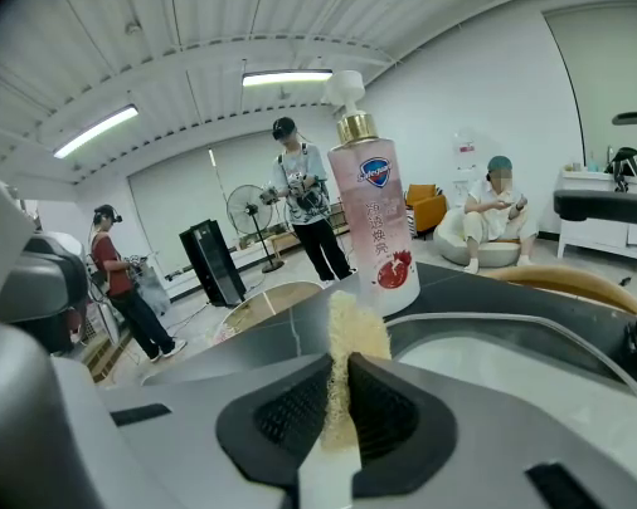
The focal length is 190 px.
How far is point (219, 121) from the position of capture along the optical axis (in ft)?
10.27

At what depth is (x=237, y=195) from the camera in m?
2.86

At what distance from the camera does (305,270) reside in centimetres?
279.1

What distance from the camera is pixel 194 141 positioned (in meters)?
3.08

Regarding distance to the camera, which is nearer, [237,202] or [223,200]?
[237,202]

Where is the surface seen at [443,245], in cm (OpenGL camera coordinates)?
(125.7, 9.9, -165.7)

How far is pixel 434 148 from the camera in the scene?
2218mm

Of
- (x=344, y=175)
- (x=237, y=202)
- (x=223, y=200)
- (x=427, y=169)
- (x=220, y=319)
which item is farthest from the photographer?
(x=223, y=200)

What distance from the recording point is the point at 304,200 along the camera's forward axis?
1.52 metres

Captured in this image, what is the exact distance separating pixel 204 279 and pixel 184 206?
6.593ft

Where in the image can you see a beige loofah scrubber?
(356, 327)

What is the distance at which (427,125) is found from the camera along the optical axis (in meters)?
2.16

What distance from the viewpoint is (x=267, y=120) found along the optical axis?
345.0 cm

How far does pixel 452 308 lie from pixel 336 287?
180 millimetres

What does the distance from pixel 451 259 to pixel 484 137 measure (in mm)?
1609

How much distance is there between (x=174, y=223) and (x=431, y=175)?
470.2 cm

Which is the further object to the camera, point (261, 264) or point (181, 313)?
point (261, 264)

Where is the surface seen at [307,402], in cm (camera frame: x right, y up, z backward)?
(-0.7, -7.4, -8.0)
